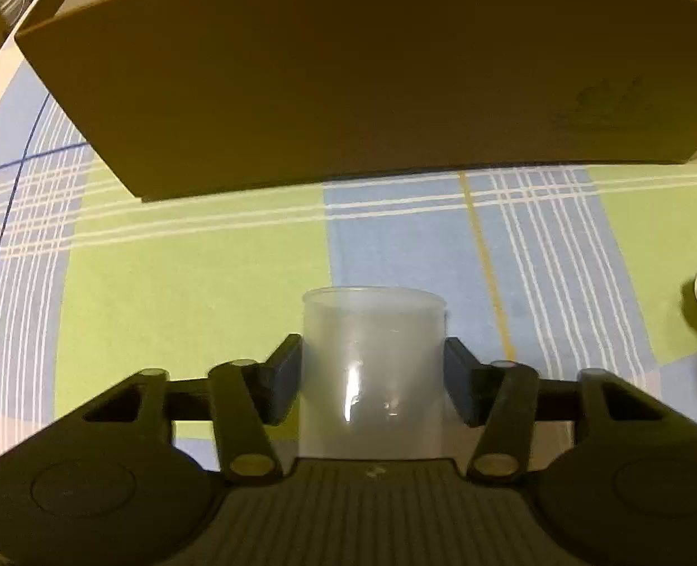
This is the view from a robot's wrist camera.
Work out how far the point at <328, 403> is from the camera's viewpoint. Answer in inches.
5.0 in.

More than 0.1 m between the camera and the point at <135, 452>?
No

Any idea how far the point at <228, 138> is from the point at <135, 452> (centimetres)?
Around 13.3 cm, point to point.

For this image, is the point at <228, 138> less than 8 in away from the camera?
Yes

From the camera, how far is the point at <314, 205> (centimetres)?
Roughly 19.2 cm.

